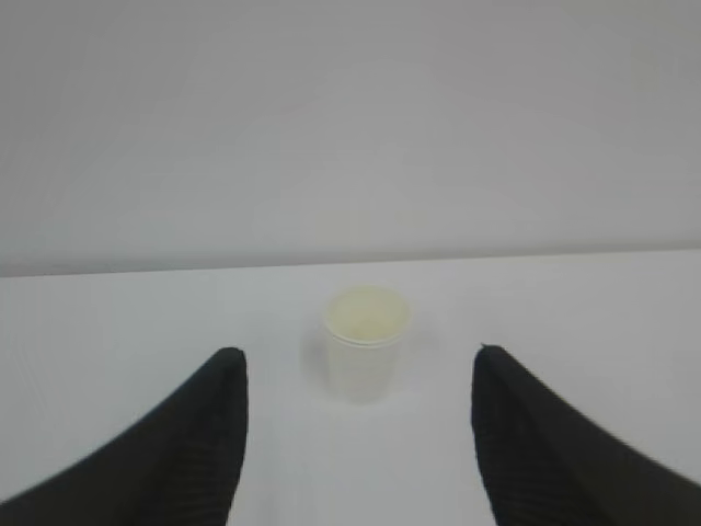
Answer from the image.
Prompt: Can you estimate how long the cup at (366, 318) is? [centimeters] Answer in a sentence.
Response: It's 9.6 centimetres long.

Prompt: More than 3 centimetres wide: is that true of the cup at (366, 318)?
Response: Yes

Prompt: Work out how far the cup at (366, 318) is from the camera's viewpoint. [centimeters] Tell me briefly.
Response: Somewhere near 45.0 centimetres.

